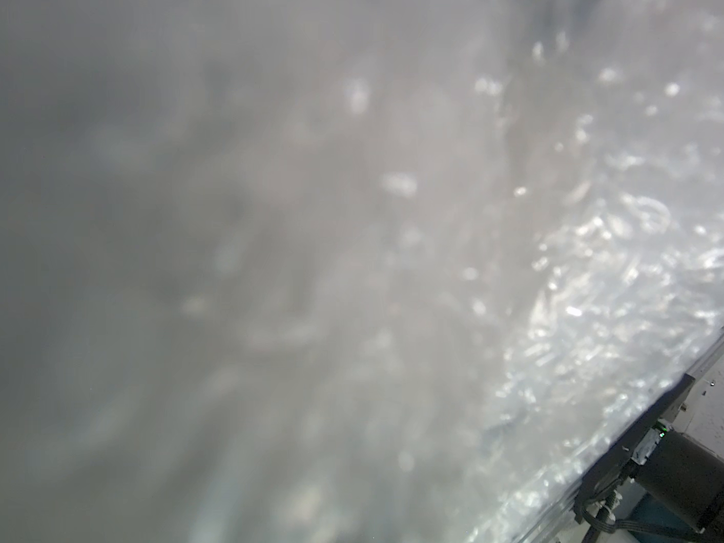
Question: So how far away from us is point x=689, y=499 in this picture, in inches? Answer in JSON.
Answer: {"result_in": 11.7}

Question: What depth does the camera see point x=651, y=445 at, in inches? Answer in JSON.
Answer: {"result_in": 12.8}

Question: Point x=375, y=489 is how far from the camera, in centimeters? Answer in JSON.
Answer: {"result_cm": 8.2}

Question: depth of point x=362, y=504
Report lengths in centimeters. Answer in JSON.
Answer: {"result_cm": 8.0}

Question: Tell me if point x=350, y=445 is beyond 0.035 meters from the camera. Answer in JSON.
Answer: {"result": true}

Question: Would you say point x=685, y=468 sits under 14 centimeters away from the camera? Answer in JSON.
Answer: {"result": false}

